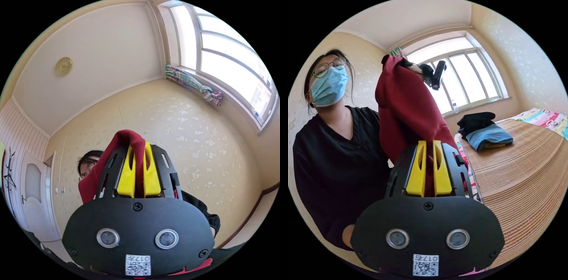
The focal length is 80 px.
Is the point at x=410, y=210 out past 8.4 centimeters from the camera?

No

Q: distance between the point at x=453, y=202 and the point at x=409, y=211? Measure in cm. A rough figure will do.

Around 3 centimeters

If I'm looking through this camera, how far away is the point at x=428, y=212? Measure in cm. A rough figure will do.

Around 4 centimeters

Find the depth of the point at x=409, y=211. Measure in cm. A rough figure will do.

Around 4 centimeters

